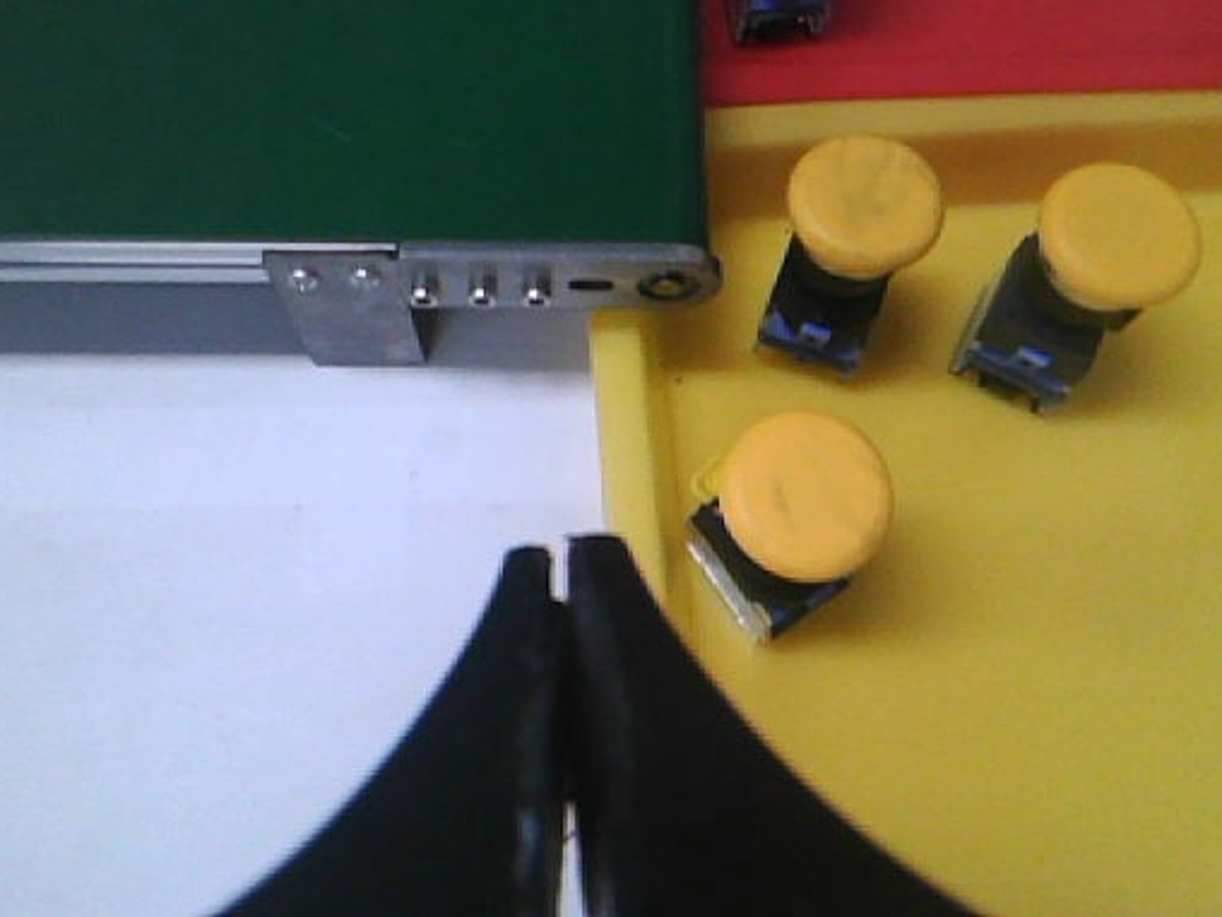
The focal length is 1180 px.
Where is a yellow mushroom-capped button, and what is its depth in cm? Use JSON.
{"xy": [807, 494], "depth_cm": 25.7}
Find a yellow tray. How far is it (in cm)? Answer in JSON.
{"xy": [1062, 699], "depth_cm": 31.1}
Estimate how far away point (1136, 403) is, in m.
0.346
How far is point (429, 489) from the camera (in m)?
0.338
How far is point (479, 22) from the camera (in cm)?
32.0
